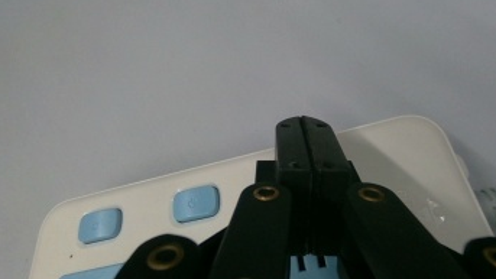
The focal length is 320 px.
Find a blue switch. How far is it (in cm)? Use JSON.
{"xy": [195, 204], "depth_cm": 11.6}
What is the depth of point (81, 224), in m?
0.13
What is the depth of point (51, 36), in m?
0.25
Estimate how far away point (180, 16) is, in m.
0.22
